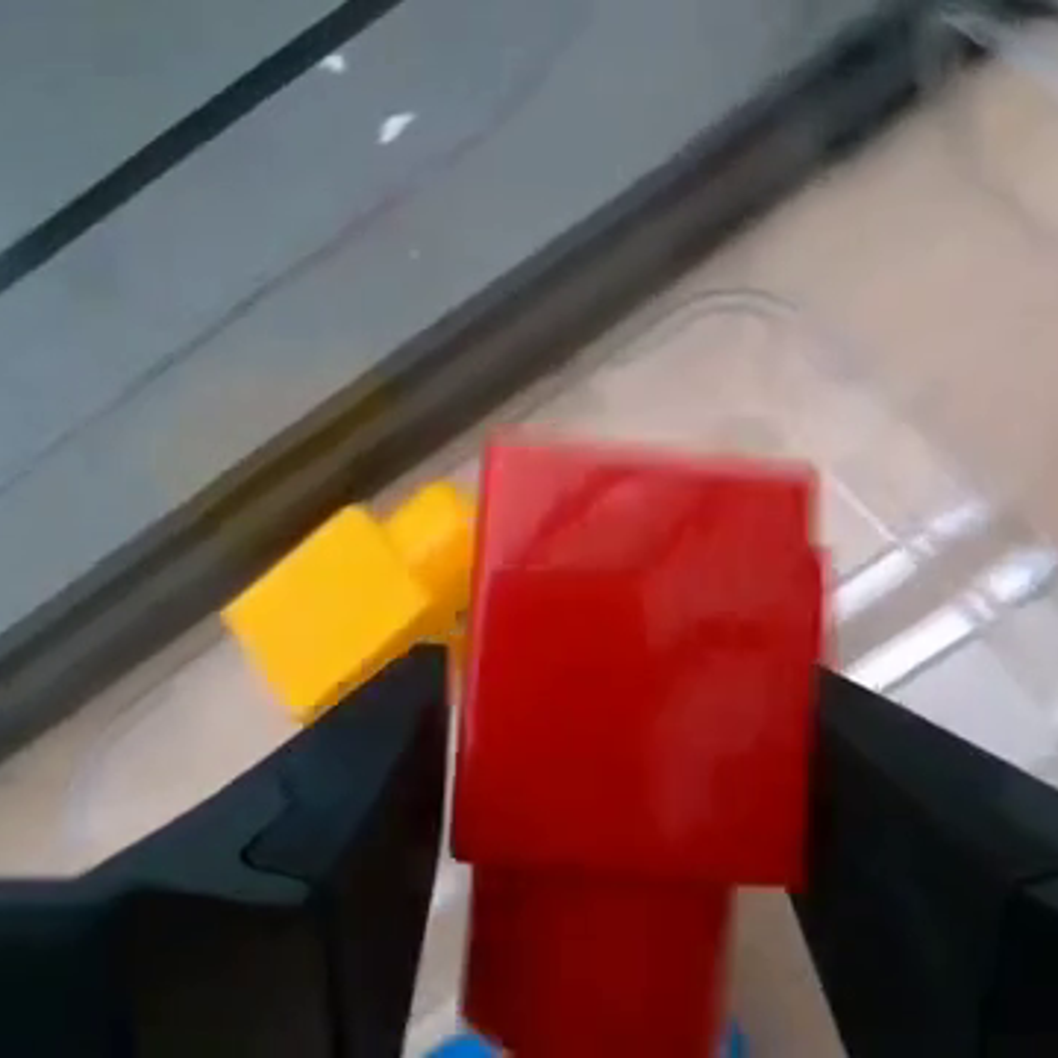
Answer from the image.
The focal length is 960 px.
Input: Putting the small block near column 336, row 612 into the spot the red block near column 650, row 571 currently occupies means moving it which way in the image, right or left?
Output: right
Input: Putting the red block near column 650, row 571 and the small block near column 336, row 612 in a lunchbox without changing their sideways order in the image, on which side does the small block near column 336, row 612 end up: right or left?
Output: left
